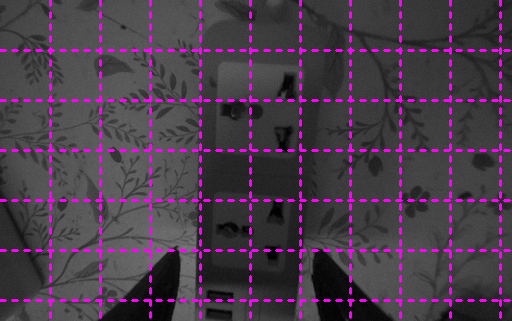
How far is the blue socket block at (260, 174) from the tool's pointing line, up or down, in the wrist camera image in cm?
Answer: 4.6 cm up
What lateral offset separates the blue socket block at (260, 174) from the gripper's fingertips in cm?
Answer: 0.7 cm to the right
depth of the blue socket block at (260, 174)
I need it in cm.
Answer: ~7.7 cm
